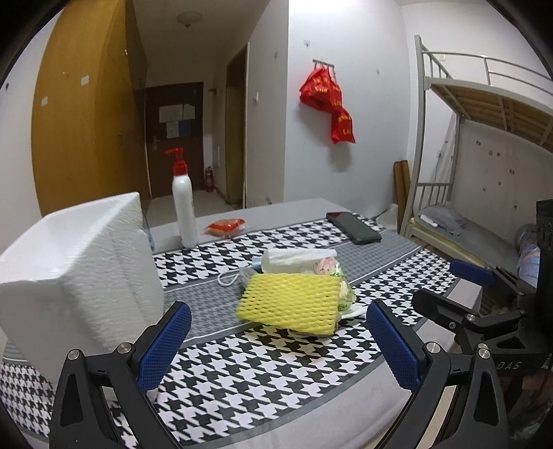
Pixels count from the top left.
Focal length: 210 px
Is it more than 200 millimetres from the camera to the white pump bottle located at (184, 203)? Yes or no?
yes

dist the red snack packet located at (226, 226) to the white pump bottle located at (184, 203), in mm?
114

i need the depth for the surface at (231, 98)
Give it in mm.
2262

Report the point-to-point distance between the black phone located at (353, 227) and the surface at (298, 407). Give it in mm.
414

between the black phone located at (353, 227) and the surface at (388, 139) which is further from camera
surface at (388, 139)

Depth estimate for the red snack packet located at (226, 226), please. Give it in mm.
453

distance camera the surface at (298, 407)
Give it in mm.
155

